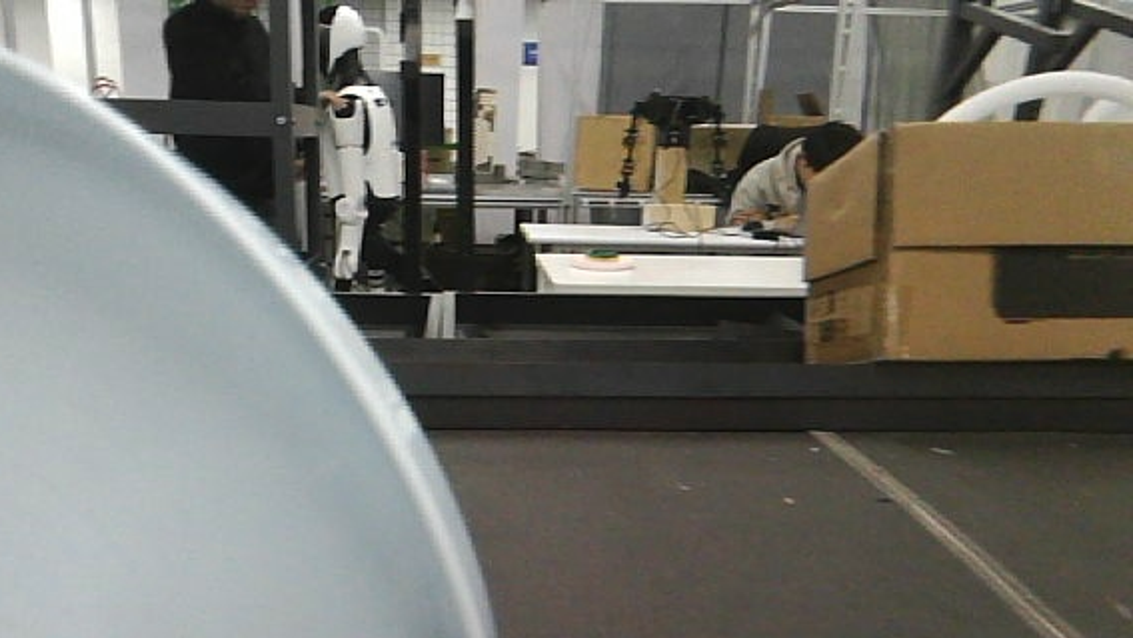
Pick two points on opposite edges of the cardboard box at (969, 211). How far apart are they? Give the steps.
Actual span: about 25.0 cm
Edge pixels: (969, 124), (969, 358)
Apparent span = 358 - 124 = 234 px
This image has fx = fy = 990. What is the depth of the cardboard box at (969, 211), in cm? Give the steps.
Depth = focal length * actual span / apparent span = 990 * 25.0 / 234 = 105.8 cm
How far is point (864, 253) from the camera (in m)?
1.133
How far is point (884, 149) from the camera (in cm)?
109.4
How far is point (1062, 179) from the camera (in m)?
1.065
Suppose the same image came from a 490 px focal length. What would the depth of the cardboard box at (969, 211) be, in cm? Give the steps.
Depth = focal length * actual span / apparent span = 490 * 25.0 / 234 = 52.4 cm
